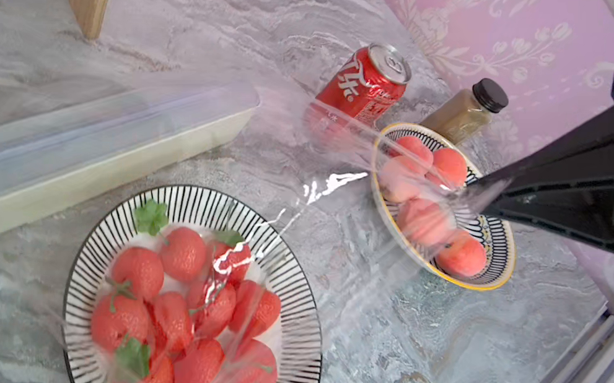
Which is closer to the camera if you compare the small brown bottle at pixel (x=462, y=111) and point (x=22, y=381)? Point (x=22, y=381)
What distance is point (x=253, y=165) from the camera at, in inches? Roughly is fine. Approx. 18 inches
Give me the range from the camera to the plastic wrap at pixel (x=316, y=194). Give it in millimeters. Approx. 488 millimeters
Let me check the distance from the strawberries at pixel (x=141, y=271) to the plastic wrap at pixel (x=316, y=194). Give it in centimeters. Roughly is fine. Approx. 24 centimeters
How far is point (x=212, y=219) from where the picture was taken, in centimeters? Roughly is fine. Approx. 36 centimeters
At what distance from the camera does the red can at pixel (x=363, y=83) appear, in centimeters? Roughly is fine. Approx. 46 centimeters
